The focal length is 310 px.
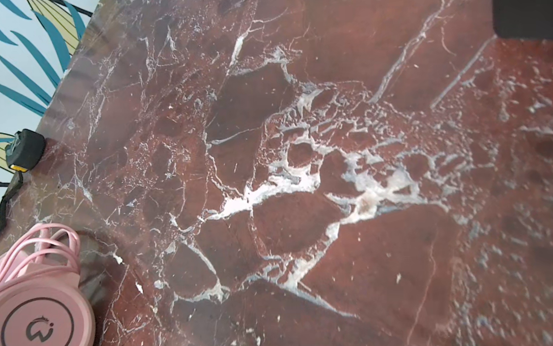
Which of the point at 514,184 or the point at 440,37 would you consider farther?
the point at 440,37

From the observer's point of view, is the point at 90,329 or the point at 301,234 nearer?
the point at 301,234

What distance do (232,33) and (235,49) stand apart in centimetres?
2.5

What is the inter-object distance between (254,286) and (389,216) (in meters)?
0.109

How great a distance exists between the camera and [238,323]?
0.226m

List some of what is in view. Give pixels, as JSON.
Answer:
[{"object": "pink cable", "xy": [51, 245]}]

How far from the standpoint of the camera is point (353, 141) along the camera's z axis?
0.223m

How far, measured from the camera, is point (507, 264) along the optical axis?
5.87 inches

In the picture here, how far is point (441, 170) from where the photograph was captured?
0.598ft

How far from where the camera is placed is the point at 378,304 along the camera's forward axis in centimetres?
17.7

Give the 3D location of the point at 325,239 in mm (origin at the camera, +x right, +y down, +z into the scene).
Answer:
(34, 43, 210)

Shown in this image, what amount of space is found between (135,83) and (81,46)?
270mm

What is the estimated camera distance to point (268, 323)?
21.3 centimetres

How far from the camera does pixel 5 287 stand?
0.271 m

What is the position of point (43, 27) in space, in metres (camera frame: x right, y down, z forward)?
(-0.457, -0.266, 0.651)

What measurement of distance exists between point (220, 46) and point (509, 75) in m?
0.278

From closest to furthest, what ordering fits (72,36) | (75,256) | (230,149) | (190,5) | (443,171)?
(443,171), (230,149), (75,256), (190,5), (72,36)

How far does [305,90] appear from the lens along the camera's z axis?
0.264m
